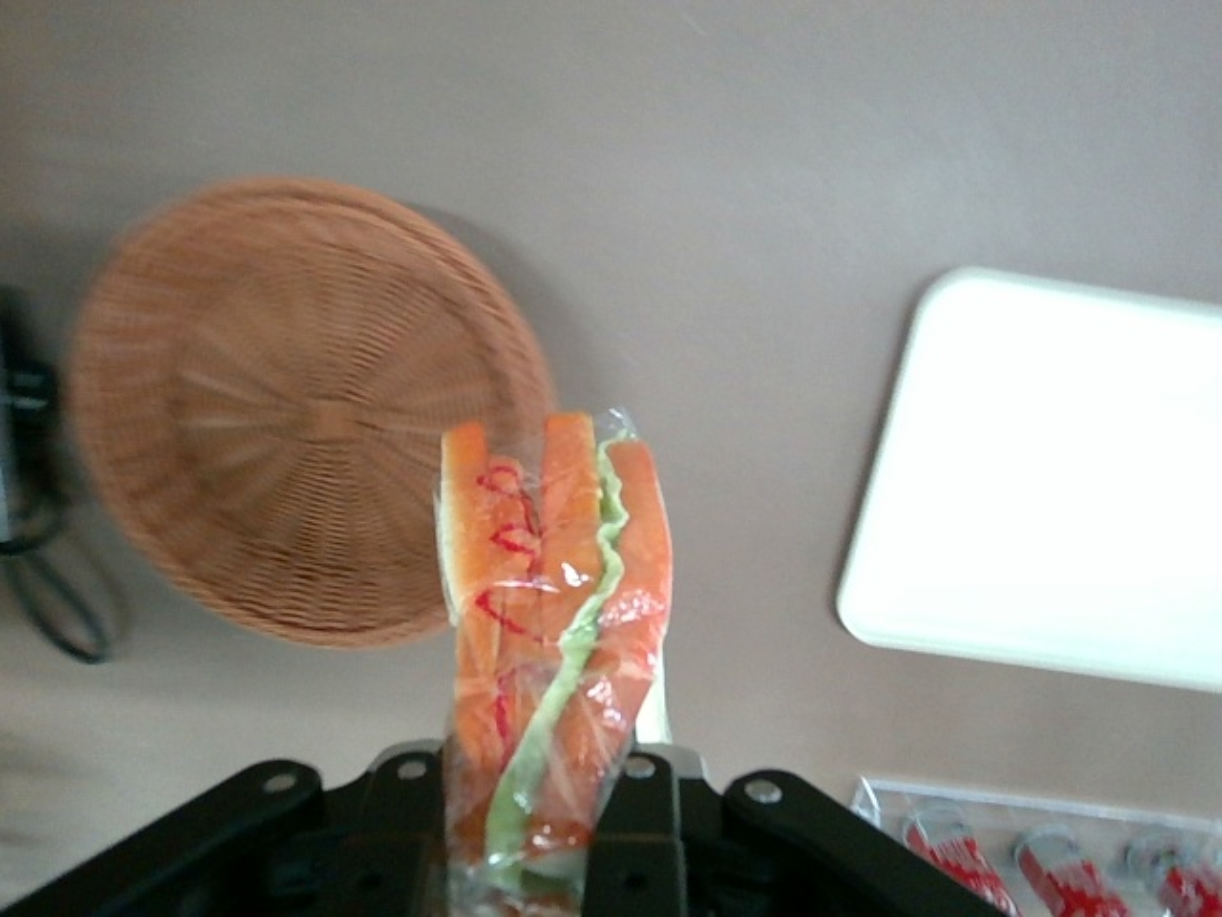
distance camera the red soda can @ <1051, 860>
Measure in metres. The red soda can @ <1051, 860> sits about 0.581 m away.
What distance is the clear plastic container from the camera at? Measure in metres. 0.603 m from the camera.
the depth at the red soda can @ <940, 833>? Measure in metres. I'd estimate 0.584 m.
